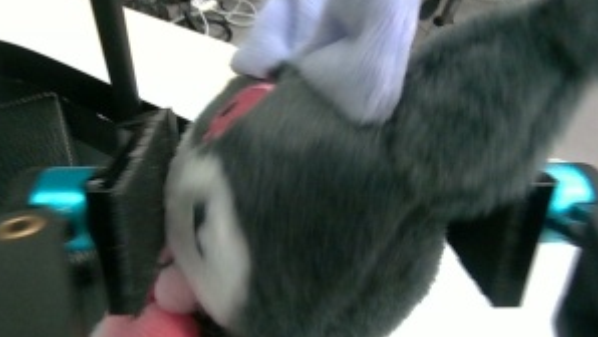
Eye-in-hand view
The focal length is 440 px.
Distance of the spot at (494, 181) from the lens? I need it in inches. 3.0
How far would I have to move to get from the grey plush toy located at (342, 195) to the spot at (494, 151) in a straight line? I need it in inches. 1.0
